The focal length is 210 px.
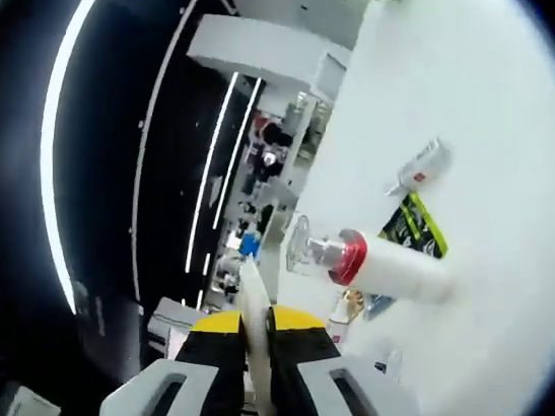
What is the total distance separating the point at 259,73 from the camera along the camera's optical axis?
259.4 centimetres

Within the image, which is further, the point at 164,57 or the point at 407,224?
the point at 164,57

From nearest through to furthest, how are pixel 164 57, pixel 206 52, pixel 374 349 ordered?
pixel 374 349, pixel 164 57, pixel 206 52

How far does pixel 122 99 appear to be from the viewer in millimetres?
1738

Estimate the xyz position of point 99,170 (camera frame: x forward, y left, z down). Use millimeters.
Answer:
(1815, 2012, -448)

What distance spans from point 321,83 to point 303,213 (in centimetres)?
72.3

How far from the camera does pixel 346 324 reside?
0.30m

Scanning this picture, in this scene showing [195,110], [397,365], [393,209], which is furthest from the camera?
[195,110]

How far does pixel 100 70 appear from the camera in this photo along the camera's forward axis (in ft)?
4.13

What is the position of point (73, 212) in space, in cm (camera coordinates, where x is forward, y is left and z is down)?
(155.7, 221.4, 3.1)

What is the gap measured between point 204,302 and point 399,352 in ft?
19.05

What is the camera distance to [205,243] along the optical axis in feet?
17.27

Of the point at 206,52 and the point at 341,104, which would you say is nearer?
the point at 341,104

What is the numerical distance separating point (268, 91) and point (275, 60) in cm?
217.5

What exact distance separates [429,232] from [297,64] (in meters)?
2.84

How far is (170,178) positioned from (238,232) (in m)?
2.58

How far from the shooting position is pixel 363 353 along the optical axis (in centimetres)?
23.1

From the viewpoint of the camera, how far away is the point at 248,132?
469.3cm

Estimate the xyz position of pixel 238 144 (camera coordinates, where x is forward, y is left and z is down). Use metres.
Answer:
(4.818, 0.882, -1.489)

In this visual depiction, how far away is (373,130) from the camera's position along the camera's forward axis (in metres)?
0.46

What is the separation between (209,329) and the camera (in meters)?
0.08

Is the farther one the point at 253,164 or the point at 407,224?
the point at 253,164

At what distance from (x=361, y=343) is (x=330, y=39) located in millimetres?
3417
